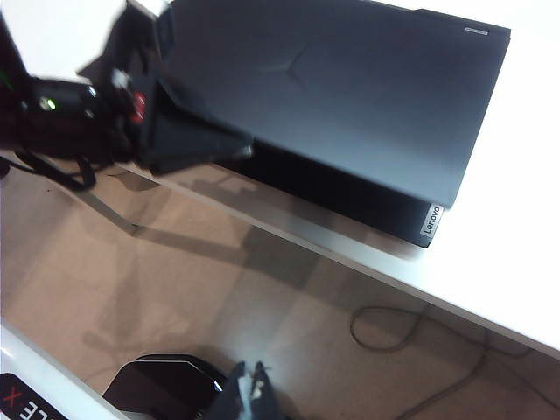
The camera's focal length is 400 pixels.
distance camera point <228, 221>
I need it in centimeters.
~122.4 centimeters
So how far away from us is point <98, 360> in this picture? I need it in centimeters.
~111.9 centimeters
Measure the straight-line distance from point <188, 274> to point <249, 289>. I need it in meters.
~0.193 meters
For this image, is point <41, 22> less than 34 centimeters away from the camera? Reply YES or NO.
NO
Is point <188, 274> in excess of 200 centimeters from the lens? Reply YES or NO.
NO
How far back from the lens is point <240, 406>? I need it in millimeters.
~84 millimeters
